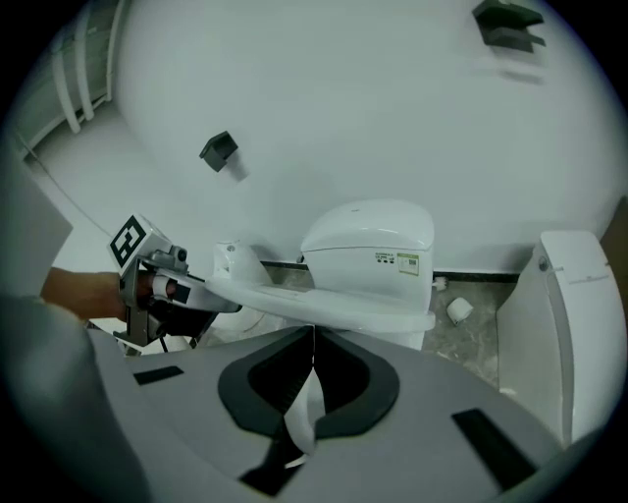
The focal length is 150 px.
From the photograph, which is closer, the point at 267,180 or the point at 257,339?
the point at 257,339

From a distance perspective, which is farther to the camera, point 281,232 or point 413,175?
point 281,232

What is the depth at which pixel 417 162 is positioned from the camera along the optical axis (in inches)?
14.69

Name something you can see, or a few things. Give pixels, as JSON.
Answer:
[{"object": "lid", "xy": [324, 304]}]

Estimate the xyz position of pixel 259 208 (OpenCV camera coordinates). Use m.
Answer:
(-0.344, -0.286, 0.871)

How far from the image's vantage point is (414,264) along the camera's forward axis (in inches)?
11.92

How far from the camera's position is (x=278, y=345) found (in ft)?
0.247

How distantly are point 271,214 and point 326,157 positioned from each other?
1.678ft

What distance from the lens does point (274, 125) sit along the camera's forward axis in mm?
439

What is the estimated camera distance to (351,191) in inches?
22.04

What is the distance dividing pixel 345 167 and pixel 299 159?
187mm

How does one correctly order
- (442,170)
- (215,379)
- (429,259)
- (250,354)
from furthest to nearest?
(442,170)
(429,259)
(250,354)
(215,379)

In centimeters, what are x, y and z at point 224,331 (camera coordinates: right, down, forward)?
(-87.0, 73.9, 120.7)

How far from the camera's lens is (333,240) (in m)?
0.383

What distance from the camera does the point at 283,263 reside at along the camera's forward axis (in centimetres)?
137.4

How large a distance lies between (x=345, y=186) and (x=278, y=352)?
60.1cm

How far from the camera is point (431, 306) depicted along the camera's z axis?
663 mm

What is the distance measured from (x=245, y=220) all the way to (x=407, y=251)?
1072mm
